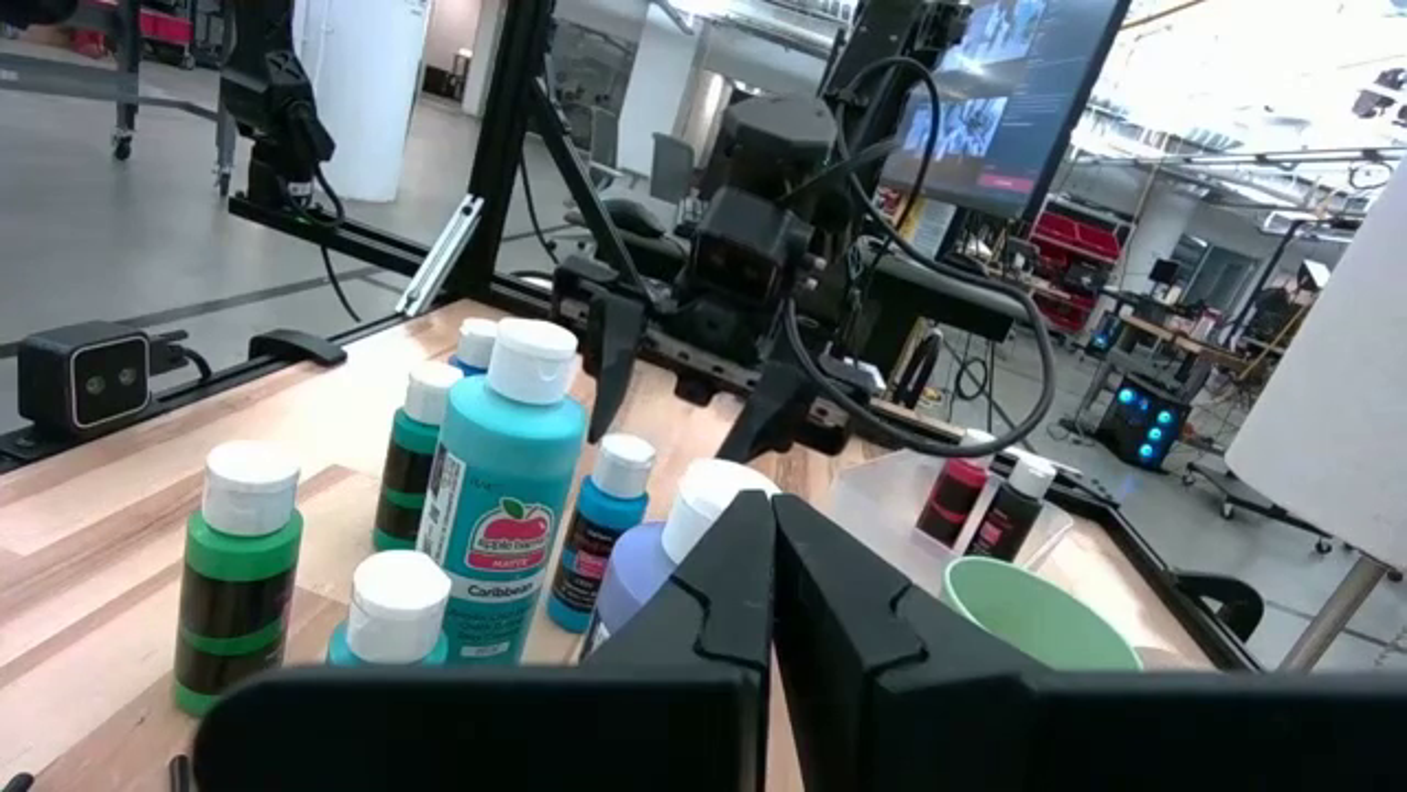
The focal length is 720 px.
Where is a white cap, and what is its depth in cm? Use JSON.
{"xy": [399, 579], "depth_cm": 20.7}
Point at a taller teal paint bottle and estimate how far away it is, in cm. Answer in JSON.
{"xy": [515, 425], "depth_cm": 23.6}
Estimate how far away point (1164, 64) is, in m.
4.259
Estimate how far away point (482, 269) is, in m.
0.762
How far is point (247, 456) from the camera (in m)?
0.237
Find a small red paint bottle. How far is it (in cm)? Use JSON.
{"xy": [964, 474], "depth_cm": 51.6}
